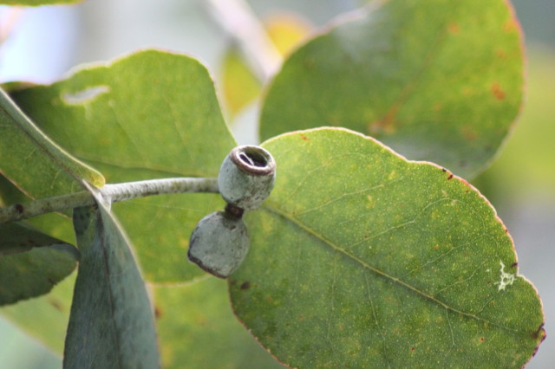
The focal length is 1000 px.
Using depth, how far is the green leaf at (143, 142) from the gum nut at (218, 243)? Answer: 27 mm.
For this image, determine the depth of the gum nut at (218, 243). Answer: 138 mm.
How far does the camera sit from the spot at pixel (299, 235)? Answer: 145 mm.
